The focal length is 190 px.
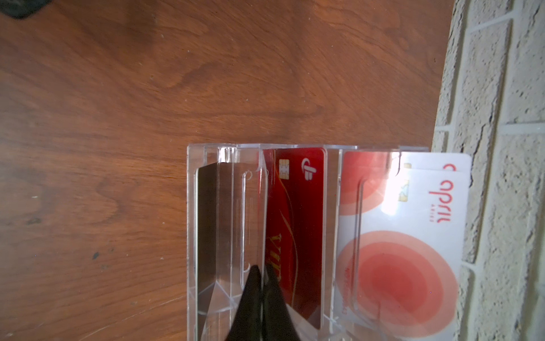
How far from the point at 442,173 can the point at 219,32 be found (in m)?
0.160

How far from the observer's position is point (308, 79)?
7.25 inches

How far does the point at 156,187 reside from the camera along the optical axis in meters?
0.129

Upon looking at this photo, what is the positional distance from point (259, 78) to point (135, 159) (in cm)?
10.9

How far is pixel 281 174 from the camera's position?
11.3cm

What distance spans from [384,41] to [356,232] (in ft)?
0.795

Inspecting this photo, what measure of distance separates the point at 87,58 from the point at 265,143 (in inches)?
4.88

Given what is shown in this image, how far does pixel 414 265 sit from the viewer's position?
9.4cm

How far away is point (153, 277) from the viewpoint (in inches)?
5.21

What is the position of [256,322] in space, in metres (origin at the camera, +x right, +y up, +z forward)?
(-0.001, -0.047, 0.062)

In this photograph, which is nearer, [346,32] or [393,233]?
[393,233]

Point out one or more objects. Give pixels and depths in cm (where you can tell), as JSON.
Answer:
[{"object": "clear stand", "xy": [190, 236]}, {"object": "red card", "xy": [297, 212], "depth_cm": 10.2}]

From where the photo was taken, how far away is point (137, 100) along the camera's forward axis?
4.78 inches

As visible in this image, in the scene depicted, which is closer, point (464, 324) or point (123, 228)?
point (123, 228)

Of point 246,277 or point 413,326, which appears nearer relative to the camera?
point 413,326

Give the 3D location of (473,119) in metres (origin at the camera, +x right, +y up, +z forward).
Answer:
(0.314, 0.064, 0.281)

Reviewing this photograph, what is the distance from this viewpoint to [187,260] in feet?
0.465

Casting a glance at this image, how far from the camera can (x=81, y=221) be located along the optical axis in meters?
0.112
